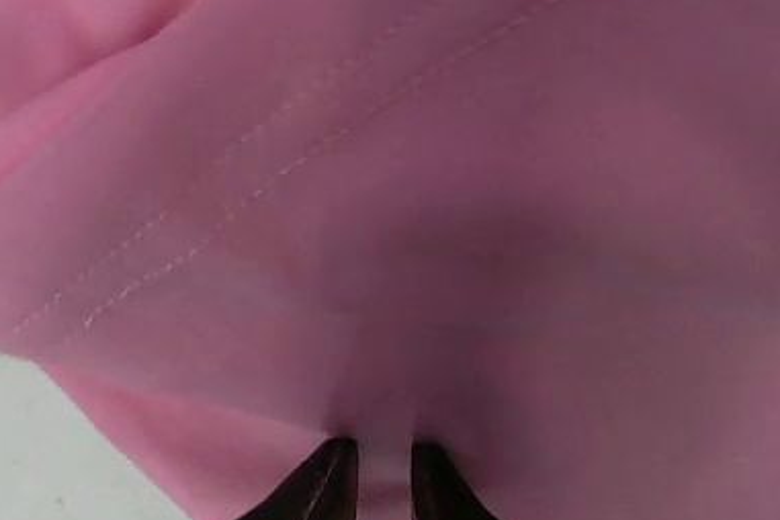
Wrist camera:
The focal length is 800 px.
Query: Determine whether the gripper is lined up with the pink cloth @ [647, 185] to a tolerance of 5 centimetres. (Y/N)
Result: N.
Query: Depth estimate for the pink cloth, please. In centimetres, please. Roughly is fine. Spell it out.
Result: Eleven centimetres.
